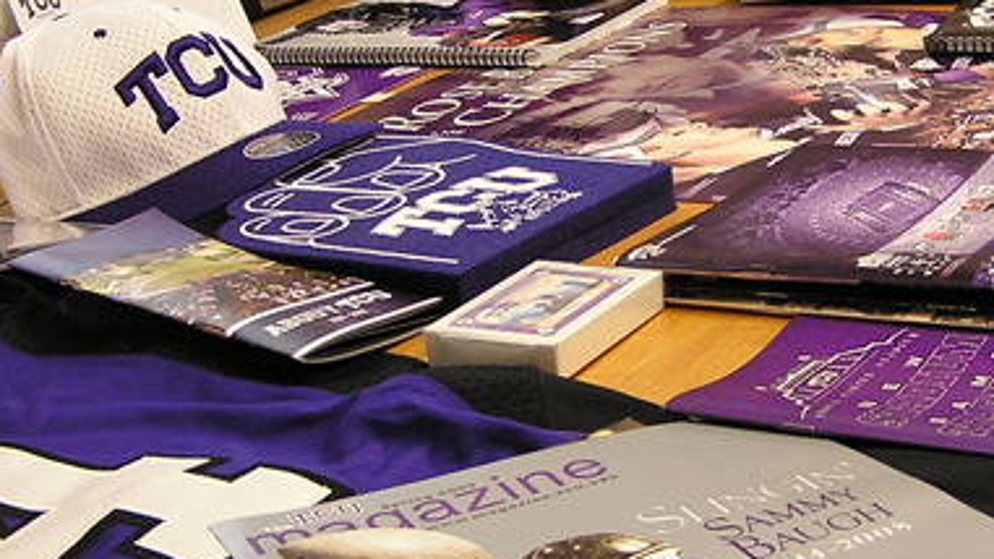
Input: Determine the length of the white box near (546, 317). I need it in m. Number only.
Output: 0.12
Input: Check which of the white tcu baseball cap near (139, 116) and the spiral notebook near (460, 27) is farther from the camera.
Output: spiral notebook
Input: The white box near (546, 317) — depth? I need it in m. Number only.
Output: 1.18
